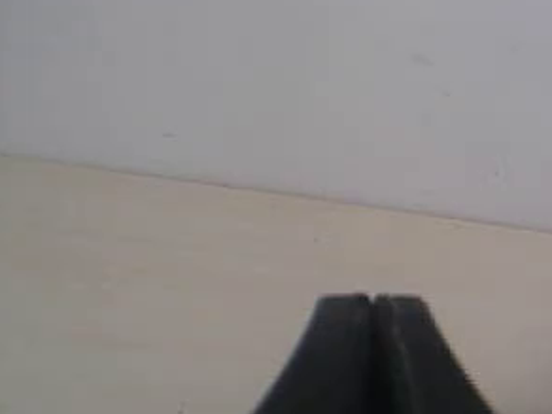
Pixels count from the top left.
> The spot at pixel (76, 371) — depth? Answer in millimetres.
Estimated at 497 mm.
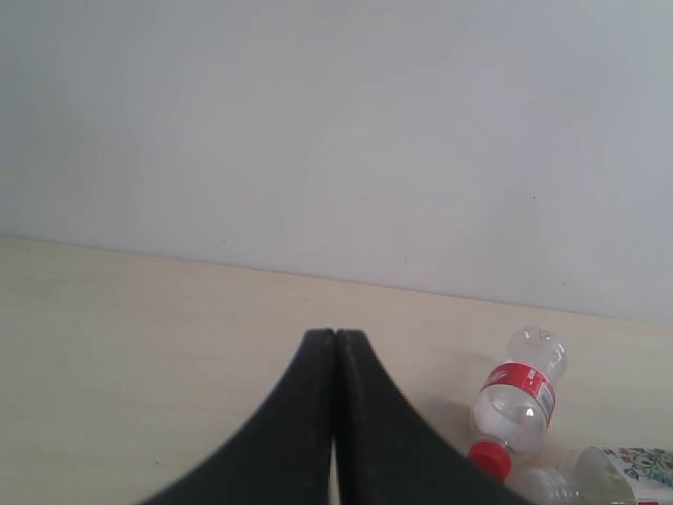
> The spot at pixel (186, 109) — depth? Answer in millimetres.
Estimated at 596 mm.
